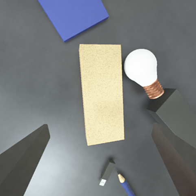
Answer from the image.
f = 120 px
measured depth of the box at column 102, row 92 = 0.171 meters
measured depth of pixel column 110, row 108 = 0.176 meters
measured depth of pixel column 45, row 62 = 0.182 meters
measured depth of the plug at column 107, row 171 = 0.210 meters
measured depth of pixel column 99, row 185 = 0.222 meters
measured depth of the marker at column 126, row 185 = 0.220 meters
